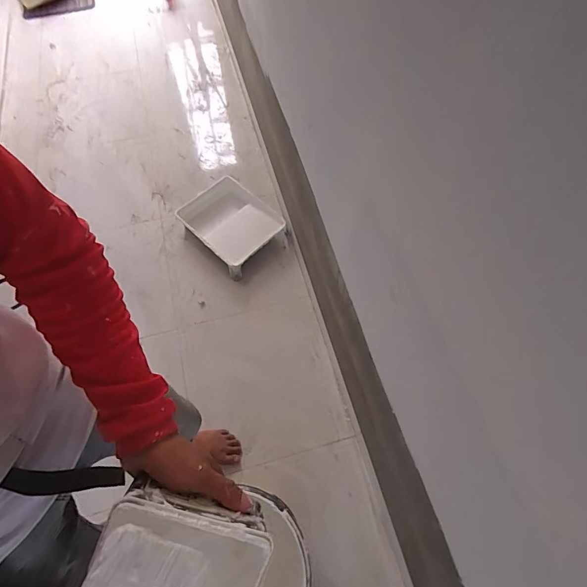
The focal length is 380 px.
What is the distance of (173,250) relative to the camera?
1510 mm

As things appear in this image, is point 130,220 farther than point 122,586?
Yes

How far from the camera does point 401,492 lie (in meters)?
0.844

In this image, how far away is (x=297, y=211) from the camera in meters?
1.241

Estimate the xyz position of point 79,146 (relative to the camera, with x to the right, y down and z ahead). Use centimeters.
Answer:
(-101.0, -69.6, 179.4)

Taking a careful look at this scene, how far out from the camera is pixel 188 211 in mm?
1579

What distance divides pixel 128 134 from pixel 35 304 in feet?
5.624

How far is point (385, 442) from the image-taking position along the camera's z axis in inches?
34.77

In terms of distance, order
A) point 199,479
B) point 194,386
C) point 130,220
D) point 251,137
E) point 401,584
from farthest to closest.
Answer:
1. point 251,137
2. point 130,220
3. point 194,386
4. point 401,584
5. point 199,479

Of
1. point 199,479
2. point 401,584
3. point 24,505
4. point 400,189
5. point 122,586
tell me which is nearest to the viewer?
point 122,586

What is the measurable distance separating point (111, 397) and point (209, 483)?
124 mm

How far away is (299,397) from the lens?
120.4cm

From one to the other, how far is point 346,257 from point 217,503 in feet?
2.323

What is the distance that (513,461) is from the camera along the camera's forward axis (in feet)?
1.591

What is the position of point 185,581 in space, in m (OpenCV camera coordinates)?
(-0.085, 0.226, 0.298)

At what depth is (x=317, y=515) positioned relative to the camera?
1.093 meters

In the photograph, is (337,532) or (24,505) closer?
(24,505)

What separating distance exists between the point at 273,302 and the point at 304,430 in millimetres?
456

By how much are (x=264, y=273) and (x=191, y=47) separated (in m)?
1.801

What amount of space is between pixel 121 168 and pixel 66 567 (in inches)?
63.91

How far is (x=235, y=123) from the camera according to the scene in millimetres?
1857

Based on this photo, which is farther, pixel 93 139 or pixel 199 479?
pixel 93 139

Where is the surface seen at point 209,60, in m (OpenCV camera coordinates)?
(-0.495, -1.375, 2.239)
